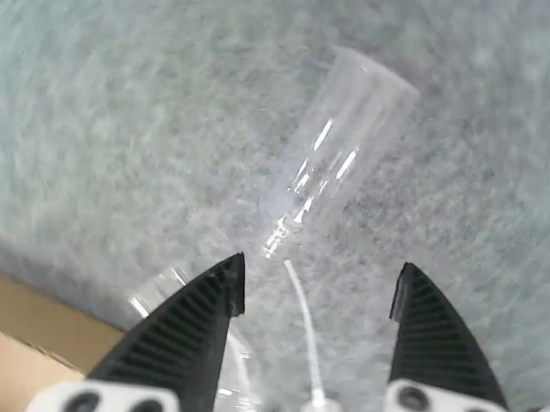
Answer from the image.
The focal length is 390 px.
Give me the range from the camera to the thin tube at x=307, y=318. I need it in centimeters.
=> 24.8
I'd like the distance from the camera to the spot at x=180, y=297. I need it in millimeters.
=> 108
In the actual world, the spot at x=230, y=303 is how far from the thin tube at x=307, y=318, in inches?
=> 5.5
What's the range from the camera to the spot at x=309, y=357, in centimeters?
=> 25.4
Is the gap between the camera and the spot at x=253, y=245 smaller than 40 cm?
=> Yes
